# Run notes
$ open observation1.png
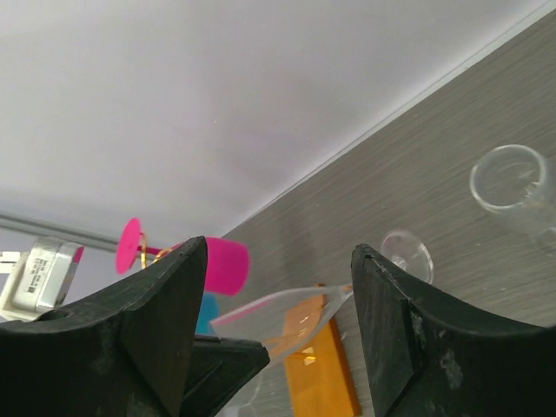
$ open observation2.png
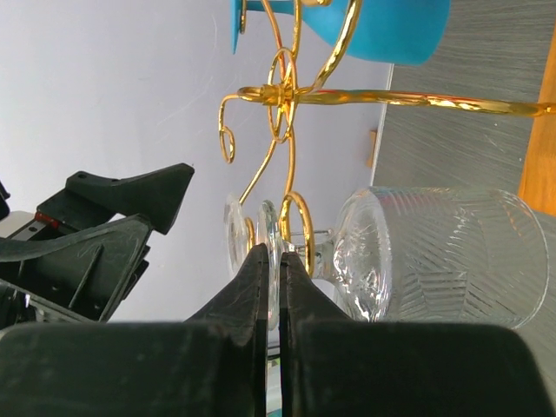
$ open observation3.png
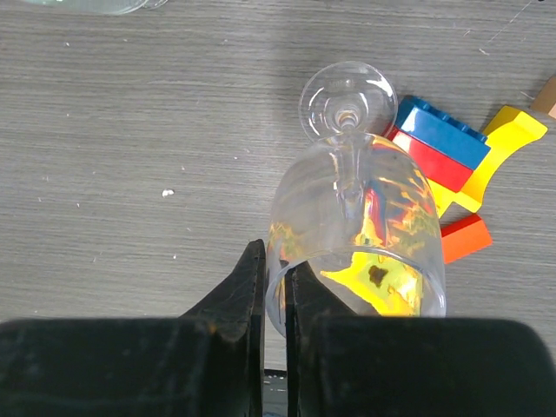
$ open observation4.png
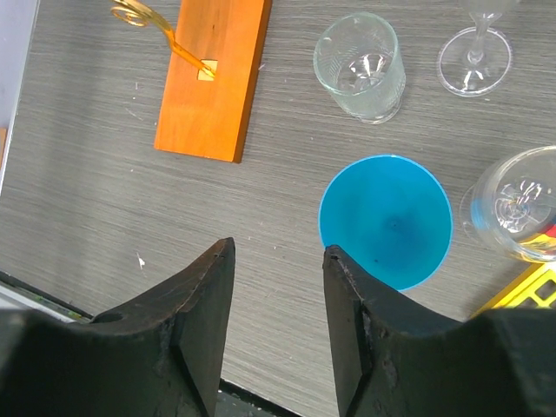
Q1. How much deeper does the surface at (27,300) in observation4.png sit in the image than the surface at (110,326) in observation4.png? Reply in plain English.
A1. The additional distance from the camera to the surface at (27,300) in observation4.png, beyond the surface at (110,326) in observation4.png, is 52.1 centimetres.

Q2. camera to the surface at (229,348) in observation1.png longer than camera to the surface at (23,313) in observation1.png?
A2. Yes

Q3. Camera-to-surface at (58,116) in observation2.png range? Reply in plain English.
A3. Measured from the camera, the surface at (58,116) in observation2.png is 59.6 centimetres away.

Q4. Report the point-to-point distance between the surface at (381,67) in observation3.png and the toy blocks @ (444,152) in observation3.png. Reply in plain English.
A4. The distance of the surface at (381,67) in observation3.png from the toy blocks @ (444,152) in observation3.png is about 7.5 centimetres.

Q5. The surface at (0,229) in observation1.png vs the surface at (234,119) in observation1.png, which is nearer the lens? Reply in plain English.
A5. Of the surface at (0,229) in observation1.png and the surface at (234,119) in observation1.png, the lower depth value goes to the surface at (234,119) in observation1.png.

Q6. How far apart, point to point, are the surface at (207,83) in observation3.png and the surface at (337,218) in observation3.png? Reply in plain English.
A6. The vector from the surface at (207,83) in observation3.png to the surface at (337,218) in observation3.png has a length of 20.3 centimetres.

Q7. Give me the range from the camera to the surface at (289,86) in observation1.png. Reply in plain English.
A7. The range from the camera to the surface at (289,86) in observation1.png is 61.3 centimetres.

